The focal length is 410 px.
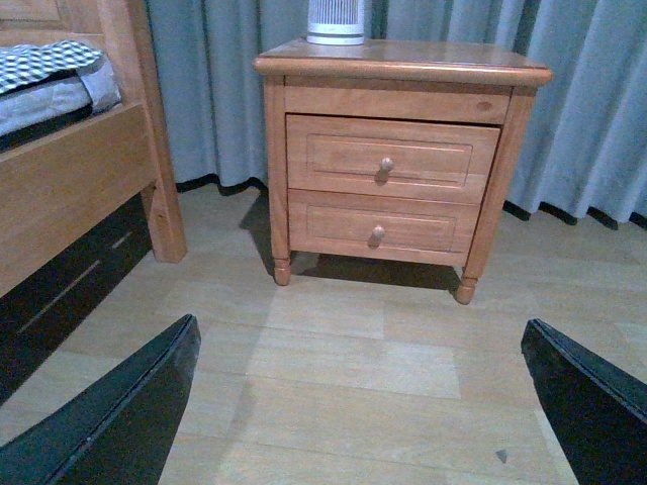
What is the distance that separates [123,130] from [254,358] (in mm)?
472

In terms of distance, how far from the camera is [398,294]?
0.888m

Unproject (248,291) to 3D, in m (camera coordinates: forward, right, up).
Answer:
(0.888, -0.165, -0.095)

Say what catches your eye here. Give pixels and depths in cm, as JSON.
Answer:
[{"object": "drawer", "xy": [425, 161], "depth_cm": 70.9}]

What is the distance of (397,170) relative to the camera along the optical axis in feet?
2.376

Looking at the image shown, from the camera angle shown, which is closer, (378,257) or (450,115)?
(450,115)

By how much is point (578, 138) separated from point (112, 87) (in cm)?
116.4

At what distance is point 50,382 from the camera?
0.661 meters

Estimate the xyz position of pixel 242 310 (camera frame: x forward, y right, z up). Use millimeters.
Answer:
(833, -167, -129)

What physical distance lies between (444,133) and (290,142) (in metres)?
0.268

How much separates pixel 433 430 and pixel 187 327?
2.004ft

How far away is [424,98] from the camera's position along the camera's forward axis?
0.646 meters

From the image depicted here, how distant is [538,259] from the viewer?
1.025 m

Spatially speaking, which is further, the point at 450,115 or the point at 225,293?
the point at 225,293

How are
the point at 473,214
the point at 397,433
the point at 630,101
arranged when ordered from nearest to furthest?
the point at 397,433
the point at 473,214
the point at 630,101

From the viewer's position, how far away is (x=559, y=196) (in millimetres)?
1211

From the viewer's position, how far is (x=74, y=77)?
636mm

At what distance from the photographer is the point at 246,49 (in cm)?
108.6
